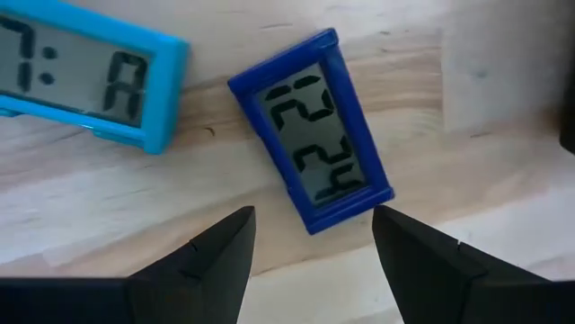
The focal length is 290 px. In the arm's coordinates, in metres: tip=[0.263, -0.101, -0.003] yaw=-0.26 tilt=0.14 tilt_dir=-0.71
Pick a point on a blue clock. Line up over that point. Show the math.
Blue clock: pixel (92, 68)
Spot straight below the gripper: (317, 215)
Offset right in the picture: about -0.066 m
Offset up in the picture: about 0.054 m
Picture right, in the arm's axes = (cos(yaw), sin(yaw)) = (cos(-0.26), sin(-0.26)) = (0.966, -0.257)
Picture up, in the arm's axes = (-sin(yaw), cos(yaw)) = (0.257, 0.966)
Move = offset right * picture right + offset up * picture up = -0.066 * (0.966, -0.257) + 0.054 * (0.257, 0.966) = (-0.050, 0.069) m
New position = tip + move = (0.263, -0.101) + (-0.050, 0.069) = (0.213, -0.032) m
Length of the move = sqrt((-0.050)^2 + 0.069^2) = 0.085 m
Already lined up (within 0.02 m)? 0.085 >= 0.02, so no
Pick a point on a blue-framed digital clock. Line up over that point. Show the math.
Blue-framed digital clock: pixel (294, 93)
Spot straight below the gripper: (317, 215)
Offset right in the picture: about -0.009 m
Offset up in the picture: about 0.044 m
Picture right, in the arm's axes = (cos(yaw), sin(yaw)) = (cos(-0.26), sin(-0.26)) = (0.966, -0.257)
Picture up, in the arm's axes = (-sin(yaw), cos(yaw)) = (0.257, 0.966)
Move = offset right * picture right + offset up * picture up = -0.009 * (0.966, -0.257) + 0.044 * (0.257, 0.966) = (0.003, 0.045) m
New position = tip + move = (0.263, -0.101) + (0.003, 0.045) = (0.266, -0.056) m
Length of the move = sqrt(0.003^2 + 0.045^2) = 0.045 m
Already lined up (within 0.02 m)? 0.045 >= 0.02, so no
